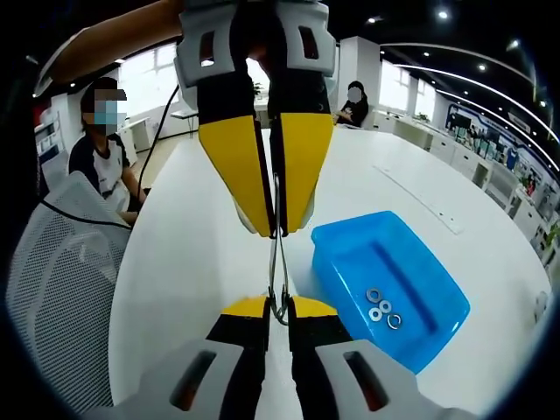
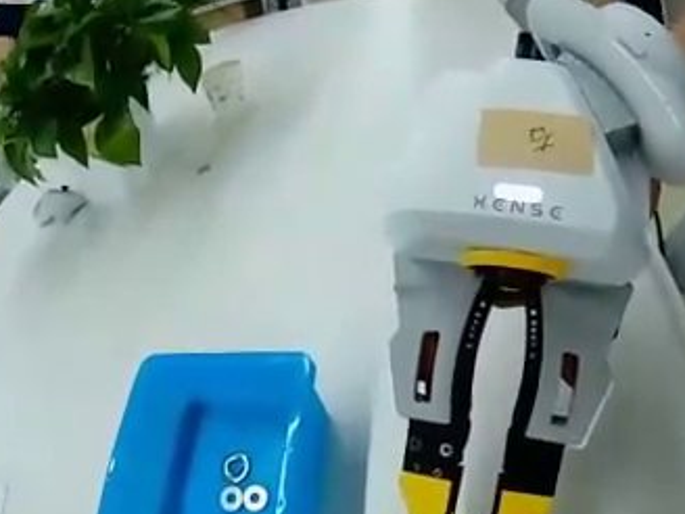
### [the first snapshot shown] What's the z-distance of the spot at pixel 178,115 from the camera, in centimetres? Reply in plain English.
The depth is 67.5cm.

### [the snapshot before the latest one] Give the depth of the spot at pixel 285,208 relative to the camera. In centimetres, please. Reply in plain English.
Close to 6.9cm.

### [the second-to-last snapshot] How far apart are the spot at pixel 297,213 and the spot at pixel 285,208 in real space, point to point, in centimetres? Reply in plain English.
approx 0.5cm

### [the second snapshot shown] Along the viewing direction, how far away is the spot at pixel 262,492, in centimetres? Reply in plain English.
Its depth is about 22.8cm.

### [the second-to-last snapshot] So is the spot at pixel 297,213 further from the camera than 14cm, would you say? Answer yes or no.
No

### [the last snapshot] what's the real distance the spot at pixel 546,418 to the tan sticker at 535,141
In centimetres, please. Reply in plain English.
Best guess: 9.5cm.

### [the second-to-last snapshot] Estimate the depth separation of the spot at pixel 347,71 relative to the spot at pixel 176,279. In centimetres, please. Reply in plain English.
Estimated 284.0cm.

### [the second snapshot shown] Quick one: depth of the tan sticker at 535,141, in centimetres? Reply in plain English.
9.8cm from the camera.

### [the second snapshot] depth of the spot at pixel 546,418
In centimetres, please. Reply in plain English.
Roughly 13.2cm from the viewpoint.

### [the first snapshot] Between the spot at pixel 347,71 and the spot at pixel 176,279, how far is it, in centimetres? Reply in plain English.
Roughly 460.1cm.

